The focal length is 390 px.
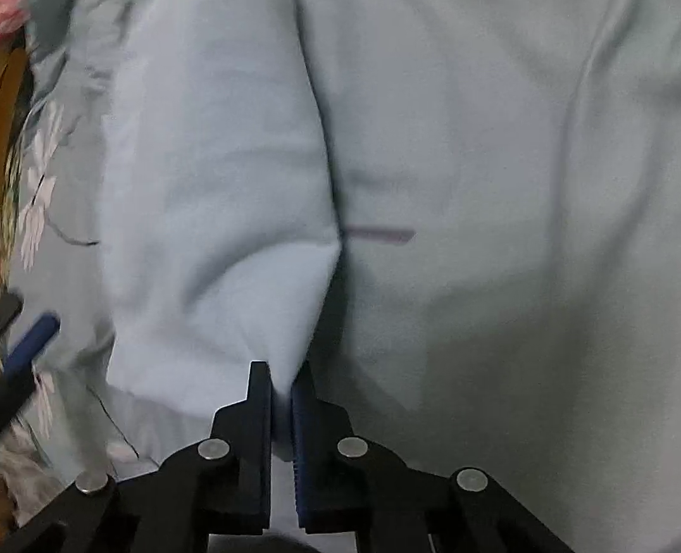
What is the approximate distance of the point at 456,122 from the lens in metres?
0.11

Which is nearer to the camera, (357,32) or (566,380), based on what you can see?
(566,380)

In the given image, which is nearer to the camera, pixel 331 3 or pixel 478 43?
pixel 478 43

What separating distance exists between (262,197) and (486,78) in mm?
81

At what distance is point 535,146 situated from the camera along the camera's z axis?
0.10 meters

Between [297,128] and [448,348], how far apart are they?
8.6 centimetres

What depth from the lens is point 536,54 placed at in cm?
9.2

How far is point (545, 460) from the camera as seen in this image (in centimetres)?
10.0

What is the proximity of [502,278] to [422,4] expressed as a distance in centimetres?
9.3

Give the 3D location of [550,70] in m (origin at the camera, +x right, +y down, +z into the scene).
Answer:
(0.065, -0.059, 0.090)

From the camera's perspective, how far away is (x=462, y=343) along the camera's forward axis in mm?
113

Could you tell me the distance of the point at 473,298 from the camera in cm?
11.1

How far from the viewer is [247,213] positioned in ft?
0.40

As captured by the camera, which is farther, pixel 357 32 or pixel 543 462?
pixel 357 32

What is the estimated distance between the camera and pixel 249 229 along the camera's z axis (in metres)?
0.12

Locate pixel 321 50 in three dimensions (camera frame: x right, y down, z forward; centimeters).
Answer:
(-0.4, -8.5, 12.9)

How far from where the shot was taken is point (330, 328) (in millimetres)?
134

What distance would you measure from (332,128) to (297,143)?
0.050ft

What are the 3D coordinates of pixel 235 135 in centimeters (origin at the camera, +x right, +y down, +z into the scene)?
(-3.4, -4.8, 12.1)

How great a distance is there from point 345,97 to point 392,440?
119mm

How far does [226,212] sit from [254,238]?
0.49 inches
